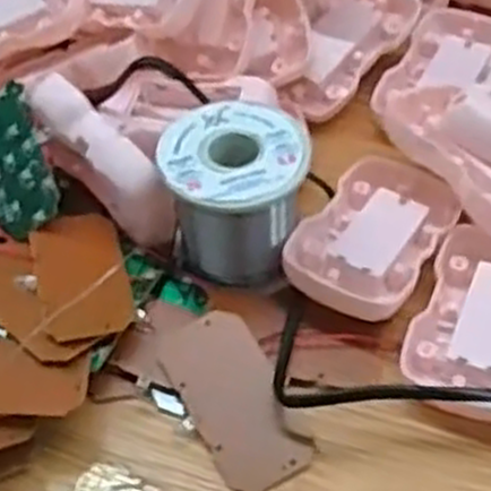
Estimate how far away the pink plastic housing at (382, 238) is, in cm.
39.7
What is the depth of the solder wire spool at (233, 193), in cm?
39.0
